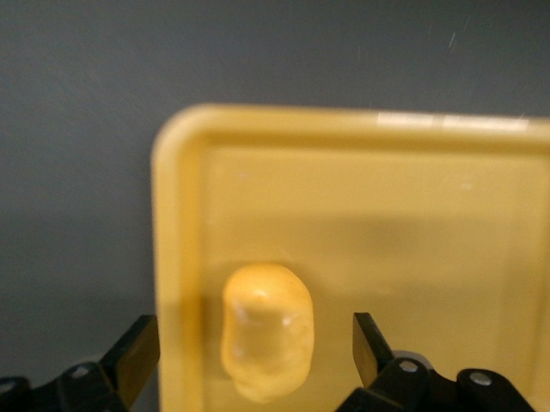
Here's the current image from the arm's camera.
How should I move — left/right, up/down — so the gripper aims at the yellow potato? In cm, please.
0.3 cm to the right; 2.4 cm down

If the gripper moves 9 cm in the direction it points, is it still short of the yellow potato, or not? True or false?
false

